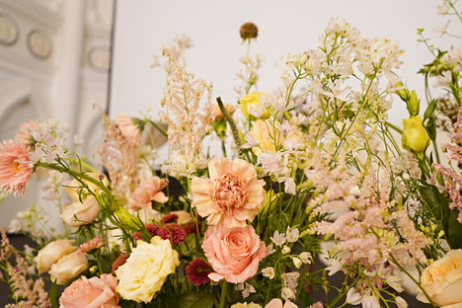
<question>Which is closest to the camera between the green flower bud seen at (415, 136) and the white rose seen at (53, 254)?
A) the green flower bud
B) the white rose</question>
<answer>A) the green flower bud</answer>
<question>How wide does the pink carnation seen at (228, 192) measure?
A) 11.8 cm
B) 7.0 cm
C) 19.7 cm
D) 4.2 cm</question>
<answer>B) 7.0 cm</answer>
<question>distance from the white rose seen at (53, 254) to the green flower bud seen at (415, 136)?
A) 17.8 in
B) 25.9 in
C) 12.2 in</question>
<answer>A) 17.8 in</answer>
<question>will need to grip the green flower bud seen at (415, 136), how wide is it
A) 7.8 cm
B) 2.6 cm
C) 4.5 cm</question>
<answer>B) 2.6 cm</answer>
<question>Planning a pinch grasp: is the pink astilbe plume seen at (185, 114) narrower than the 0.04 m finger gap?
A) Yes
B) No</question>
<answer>B) No</answer>
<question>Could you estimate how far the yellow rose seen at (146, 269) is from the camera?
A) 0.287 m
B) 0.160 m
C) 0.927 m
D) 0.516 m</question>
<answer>D) 0.516 m</answer>
